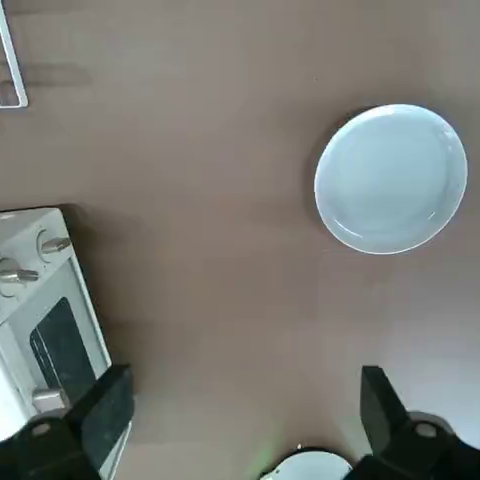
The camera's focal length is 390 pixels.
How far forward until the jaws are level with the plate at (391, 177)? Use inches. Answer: 13.5 in
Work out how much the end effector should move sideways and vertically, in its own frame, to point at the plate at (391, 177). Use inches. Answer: Right: 6.1 in, up: 3.7 in
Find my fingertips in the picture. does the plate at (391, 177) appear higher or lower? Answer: Higher
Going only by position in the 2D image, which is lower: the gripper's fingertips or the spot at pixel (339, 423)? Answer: The spot at pixel (339, 423)
